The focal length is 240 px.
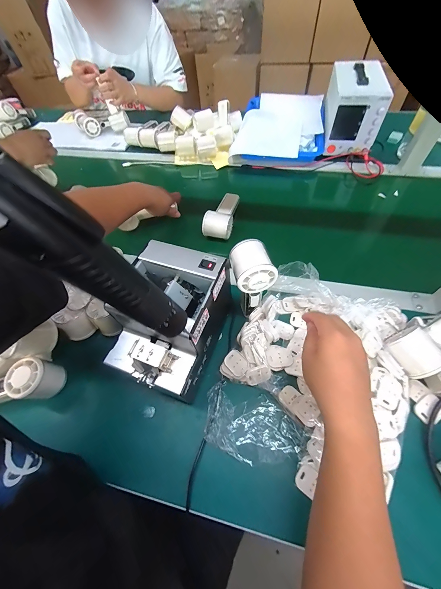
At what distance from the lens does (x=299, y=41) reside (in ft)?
5.141

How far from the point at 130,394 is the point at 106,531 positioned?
18.0cm

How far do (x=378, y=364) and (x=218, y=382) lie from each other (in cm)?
23.6

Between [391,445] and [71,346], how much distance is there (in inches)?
19.65

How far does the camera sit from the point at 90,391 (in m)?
0.388

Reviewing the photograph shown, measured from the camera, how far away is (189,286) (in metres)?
0.370

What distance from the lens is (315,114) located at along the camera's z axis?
73.9 cm

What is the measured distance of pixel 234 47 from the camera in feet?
6.589

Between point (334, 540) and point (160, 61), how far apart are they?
48.63 inches

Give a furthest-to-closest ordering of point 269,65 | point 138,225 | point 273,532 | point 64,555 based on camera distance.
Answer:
point 269,65 → point 138,225 → point 273,532 → point 64,555

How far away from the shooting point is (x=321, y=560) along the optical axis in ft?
0.701

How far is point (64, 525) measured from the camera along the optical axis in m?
0.203

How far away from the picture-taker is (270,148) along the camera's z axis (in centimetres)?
72.9

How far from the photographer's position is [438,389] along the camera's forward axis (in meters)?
0.340

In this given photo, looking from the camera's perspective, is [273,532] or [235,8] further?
[235,8]

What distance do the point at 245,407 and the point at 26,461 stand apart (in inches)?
10.06

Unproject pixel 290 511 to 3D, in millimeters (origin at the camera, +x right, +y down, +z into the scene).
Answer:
(85, 262, 287)

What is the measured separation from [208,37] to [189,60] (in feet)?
0.796

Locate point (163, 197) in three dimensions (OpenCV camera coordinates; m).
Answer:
(-0.117, -0.198, 0.487)

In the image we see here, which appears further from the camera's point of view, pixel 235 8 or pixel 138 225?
pixel 235 8

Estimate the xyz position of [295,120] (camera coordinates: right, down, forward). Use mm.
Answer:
(234, -541, 742)

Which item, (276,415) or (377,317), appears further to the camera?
(377,317)

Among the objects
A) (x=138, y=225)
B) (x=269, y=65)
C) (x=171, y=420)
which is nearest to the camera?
(x=171, y=420)
